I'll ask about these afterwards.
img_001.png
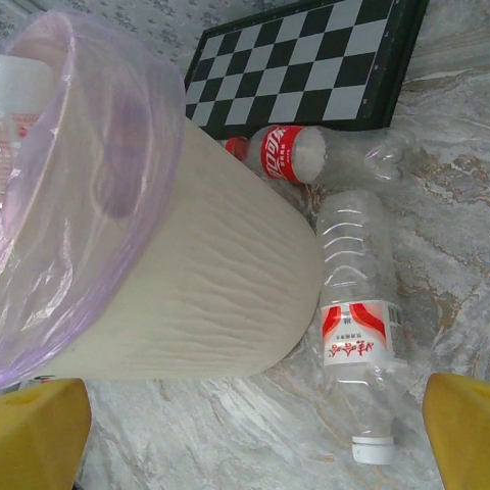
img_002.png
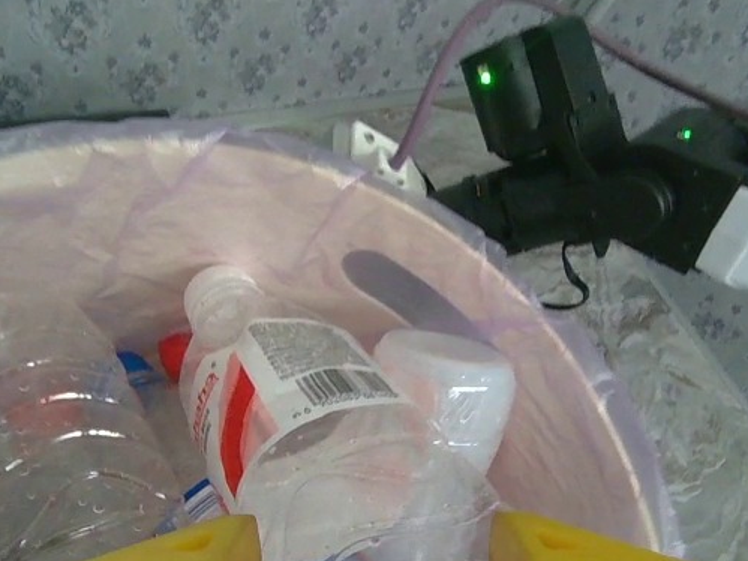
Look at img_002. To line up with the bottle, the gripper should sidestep left.
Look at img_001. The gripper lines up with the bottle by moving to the right.
